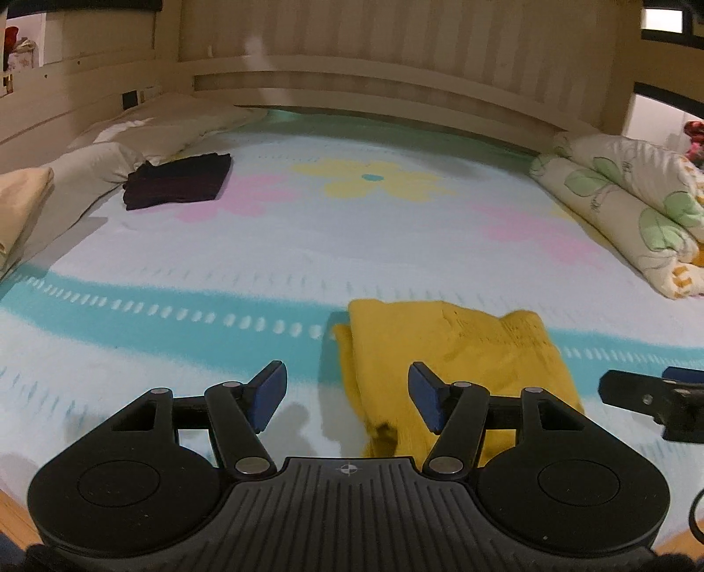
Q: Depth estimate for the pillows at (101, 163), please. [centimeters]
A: 48.1 cm
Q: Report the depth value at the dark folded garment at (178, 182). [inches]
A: 20.9 in
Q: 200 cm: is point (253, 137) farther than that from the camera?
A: nope
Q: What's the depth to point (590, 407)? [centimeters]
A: 24.7 cm
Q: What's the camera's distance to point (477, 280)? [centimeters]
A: 39.8 cm
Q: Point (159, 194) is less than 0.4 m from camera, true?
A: nope
